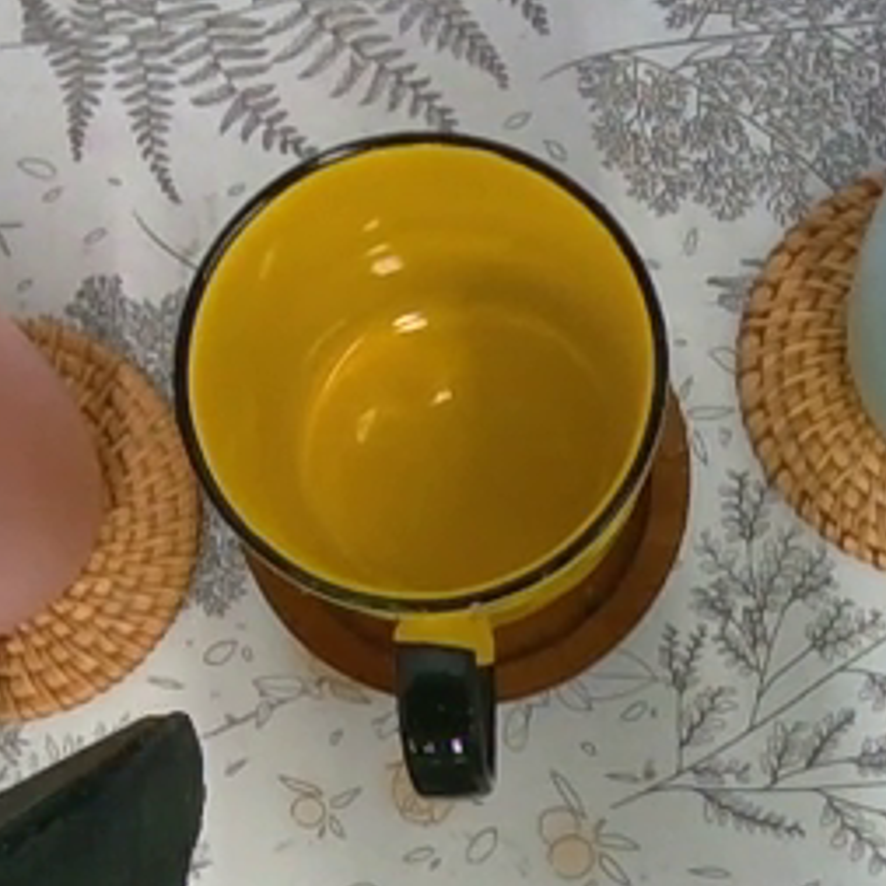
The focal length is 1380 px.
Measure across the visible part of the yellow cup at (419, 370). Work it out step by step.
Real span ≈ 9.1 cm
Opposite edges: (284, 180), (572, 585)
Span in pixels = √((572 - 284)² + (585 - 180)²) = 497 px
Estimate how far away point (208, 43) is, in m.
0.35
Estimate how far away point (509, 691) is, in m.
0.32
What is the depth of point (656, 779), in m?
0.33
